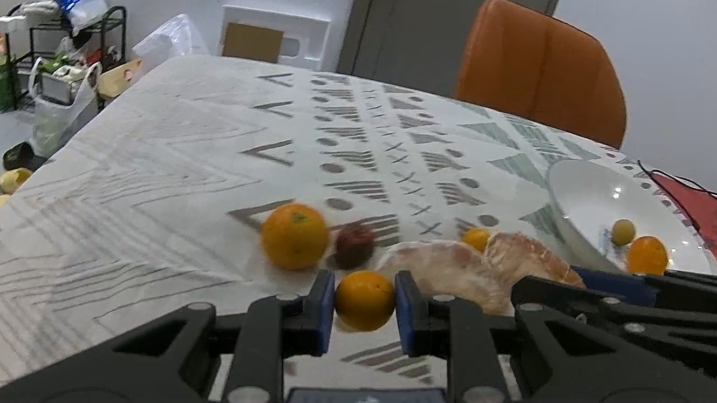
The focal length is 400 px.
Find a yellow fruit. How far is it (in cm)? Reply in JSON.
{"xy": [363, 295], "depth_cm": 12.9}
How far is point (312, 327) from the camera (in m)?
0.10
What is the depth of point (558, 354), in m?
0.07
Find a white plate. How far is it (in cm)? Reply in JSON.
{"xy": [591, 196], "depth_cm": 37.6}
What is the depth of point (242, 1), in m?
1.50
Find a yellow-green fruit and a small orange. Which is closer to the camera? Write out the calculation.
Yellow-green fruit: at (624, 230), depth ≈ 32.4 cm
Small orange: at (294, 234), depth ≈ 21.5 cm
Depths: 21.5 < 32.4
Answer: small orange
